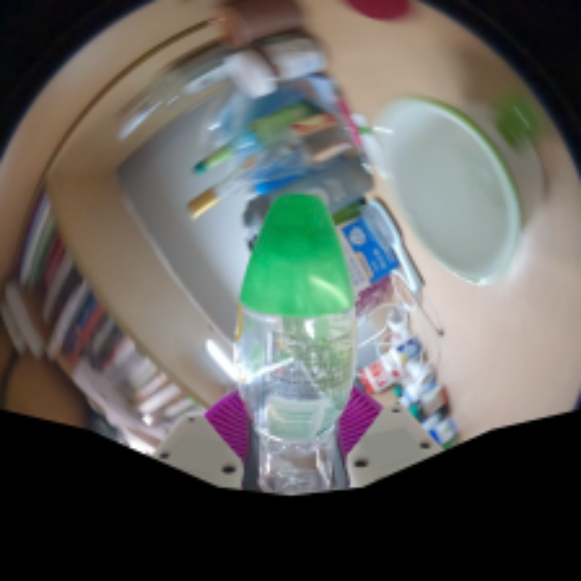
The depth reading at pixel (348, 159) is 31 cm.
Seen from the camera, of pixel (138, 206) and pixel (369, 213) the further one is pixel (138, 206).
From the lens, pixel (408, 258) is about 35 cm away.
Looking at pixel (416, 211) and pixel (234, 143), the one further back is pixel (234, 143).
